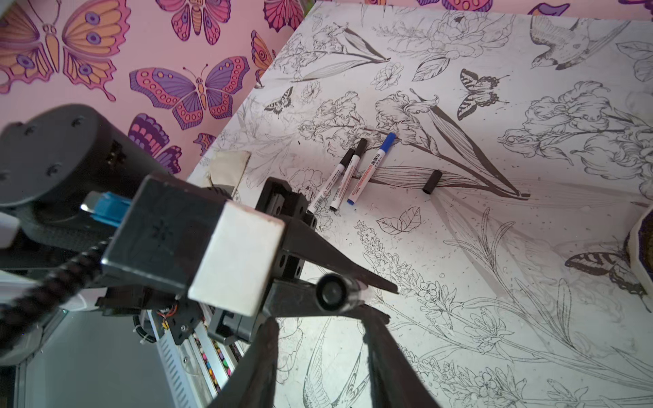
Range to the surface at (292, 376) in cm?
33.9 cm

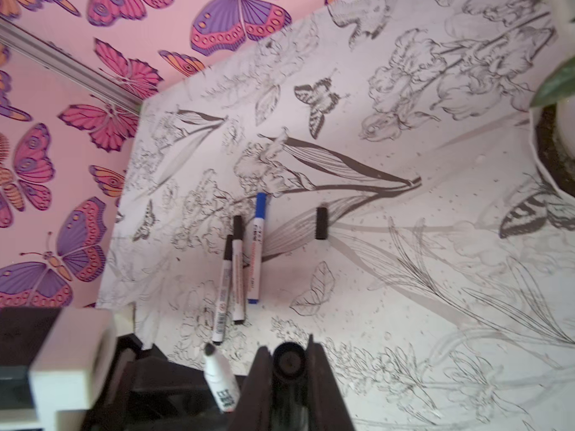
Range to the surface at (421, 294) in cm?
25.8 cm

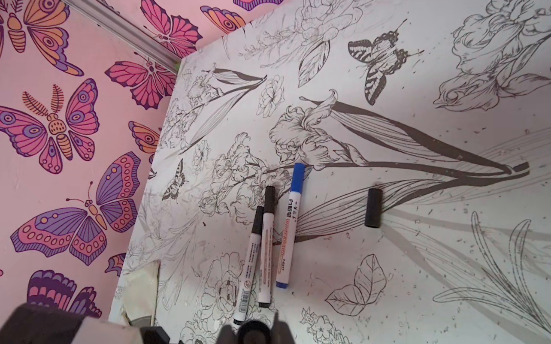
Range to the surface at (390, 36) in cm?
33.9 cm

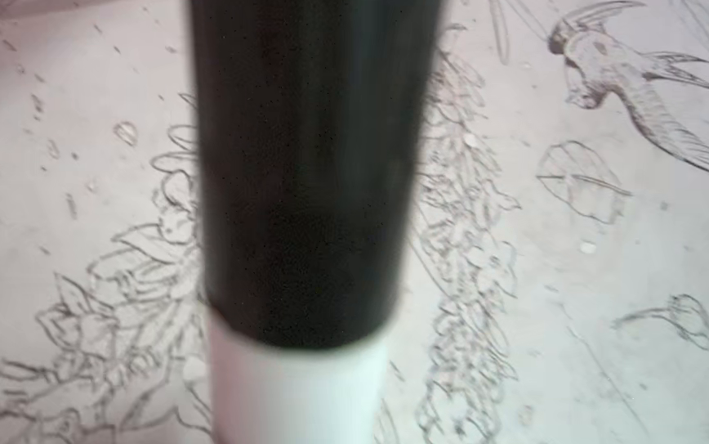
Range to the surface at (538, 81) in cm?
24.0 cm

